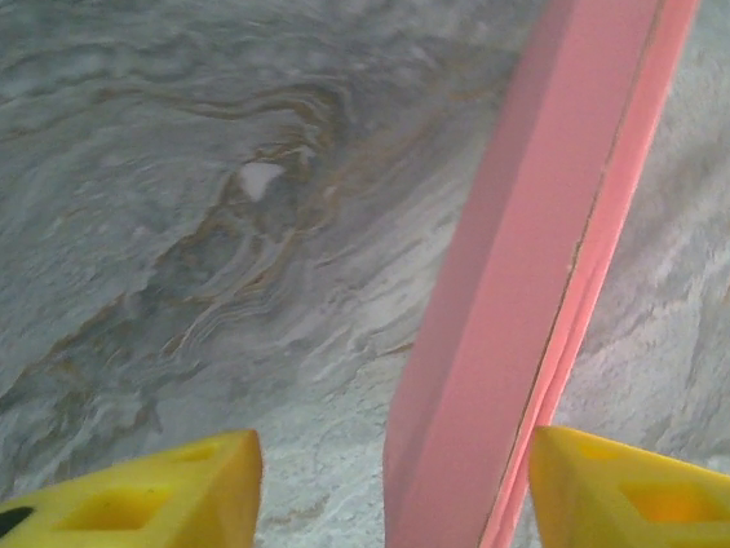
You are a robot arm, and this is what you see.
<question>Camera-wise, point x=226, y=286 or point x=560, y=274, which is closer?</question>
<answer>point x=560, y=274</answer>
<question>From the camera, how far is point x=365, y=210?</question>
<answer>25.8 cm</answer>
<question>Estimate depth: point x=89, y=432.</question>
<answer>25.7 cm</answer>
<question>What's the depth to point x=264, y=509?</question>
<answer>25.4 cm</answer>
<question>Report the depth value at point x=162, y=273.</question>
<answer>25.9 cm</answer>
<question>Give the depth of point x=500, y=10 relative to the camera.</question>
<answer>25.9 cm</answer>
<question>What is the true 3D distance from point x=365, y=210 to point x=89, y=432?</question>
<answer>17.6 cm</answer>
